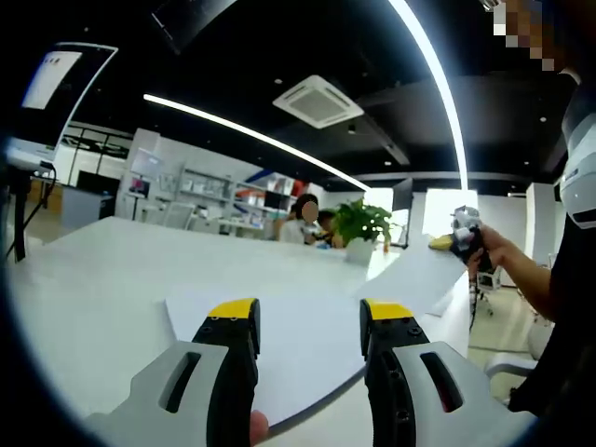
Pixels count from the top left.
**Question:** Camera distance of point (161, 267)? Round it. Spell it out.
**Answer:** Thirty-one centimetres.

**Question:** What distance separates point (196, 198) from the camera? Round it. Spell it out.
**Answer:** Four hundred fifty-nine centimetres.

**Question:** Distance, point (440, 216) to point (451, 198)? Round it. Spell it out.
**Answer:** Sixty-three centimetres.

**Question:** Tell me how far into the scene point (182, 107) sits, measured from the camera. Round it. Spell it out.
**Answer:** Two hundred fifty-four centimetres.

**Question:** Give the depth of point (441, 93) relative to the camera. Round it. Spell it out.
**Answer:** One hundred fifty centimetres.

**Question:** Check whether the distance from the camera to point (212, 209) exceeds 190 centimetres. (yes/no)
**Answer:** Yes.

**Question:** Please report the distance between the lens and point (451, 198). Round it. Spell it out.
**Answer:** Four hundred fifty-seven centimetres.

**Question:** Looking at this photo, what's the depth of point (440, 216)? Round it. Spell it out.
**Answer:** Four hundred seventy-five centimetres.

